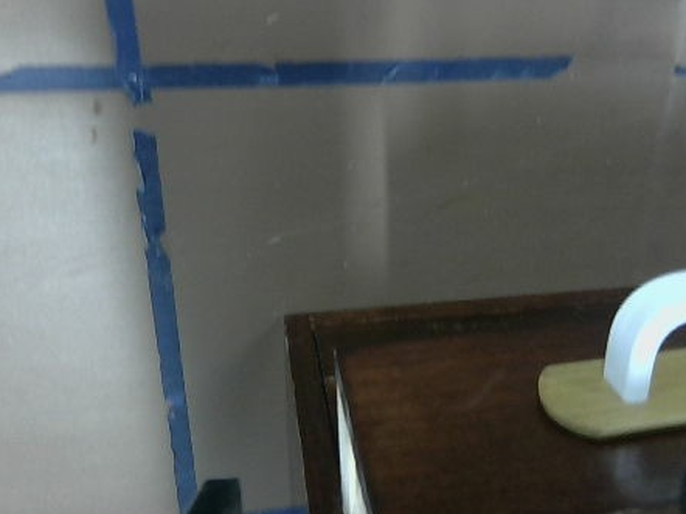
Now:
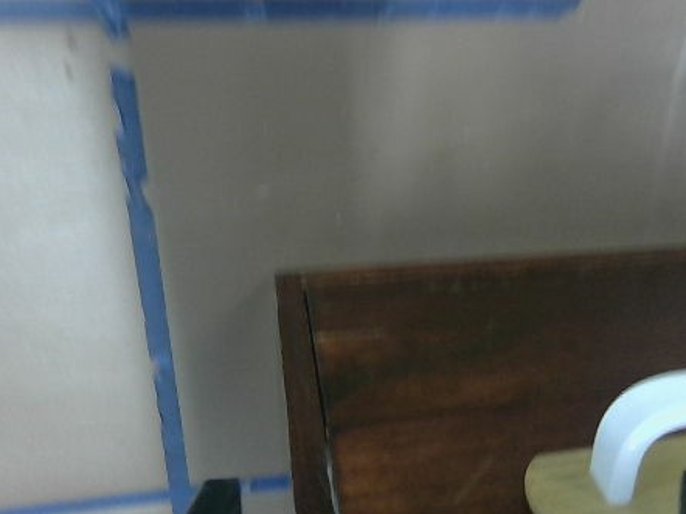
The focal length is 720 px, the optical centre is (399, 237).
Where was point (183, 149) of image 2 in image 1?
[200, 203]
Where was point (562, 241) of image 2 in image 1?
[556, 282]
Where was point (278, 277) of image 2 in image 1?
[288, 318]
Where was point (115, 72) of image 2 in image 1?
[138, 134]
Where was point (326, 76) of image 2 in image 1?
[334, 134]
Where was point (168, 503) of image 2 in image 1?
out of view
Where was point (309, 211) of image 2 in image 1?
[317, 259]
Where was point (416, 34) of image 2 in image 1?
[418, 95]
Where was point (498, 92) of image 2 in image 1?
[495, 146]
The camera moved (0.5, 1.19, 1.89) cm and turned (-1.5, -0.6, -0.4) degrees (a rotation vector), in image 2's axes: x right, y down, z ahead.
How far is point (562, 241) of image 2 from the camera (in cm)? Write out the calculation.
Same point in image 1: (556, 282)
Lens distortion: small
Without the rotation = (556, 282) rotated by (1.5, 0.6, 0.4) degrees = (563, 264)
Shift in y = 264 − 241 = 23 px
Pixels from centre = 264 − 237 = 27 px
Depth = (focal length × move down − pixels from centre × move ahead) ÷ shift = (720 × 1.19 − 27 × 1.89) ÷ 23 = (856.8 − 51.03) ÷ 23 = 805.77 ÷ 23 = 35.0 cm
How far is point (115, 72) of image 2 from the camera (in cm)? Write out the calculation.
Same point in image 1: (138, 134)
Lens distortion: small
Without the rotation = (138, 134) rotated by (1.5, 0.6, 0.4) degrees = (146, 113)
Shift in y = 113 − 72 = 41 px
Pixels from centre = 113 − 237 = -124 px
Depth = (focal length × move down − pixels from centre × move ahead) ÷ shift = (720 × 1.19 − (-124) × 1.89) ÷ 41 = (856.8 − (-234.36)) ÷ 41 = 1091.16 ÷ 41 = 26.6 cm
